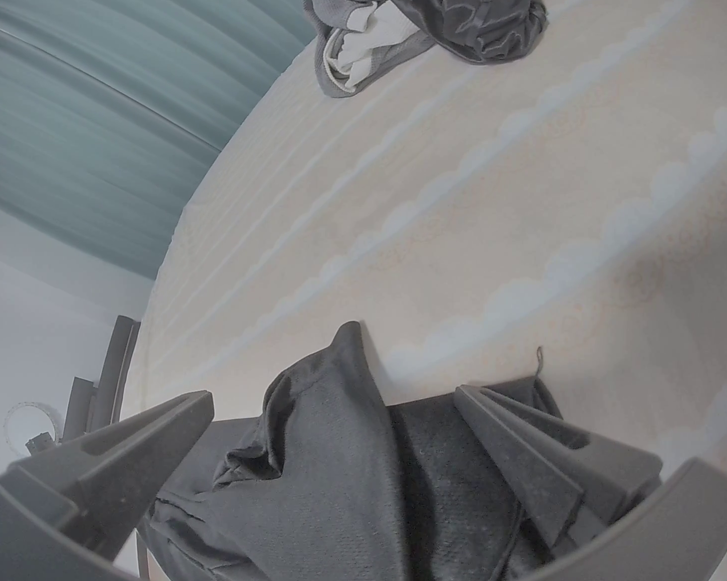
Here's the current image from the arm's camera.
the spot at pixel <252, 63> or the spot at pixel <530, 330> nearer to camera
A: the spot at pixel <530, 330>
B: the spot at pixel <252, 63>
A

Not the pixel distance, the real one: how far is the spot at pixel <107, 344> from the spot at pixel <542, 97>?
A: 107.1 inches
B: 36.9 inches
C: 62.8 inches
A

By what amount is the spot at pixel <157, 75> deeper than the spot at pixel <542, 97>?
A: 4.2 inches
B: 27.2 inches
C: 14.6 inches
D: 7.8 inches
B

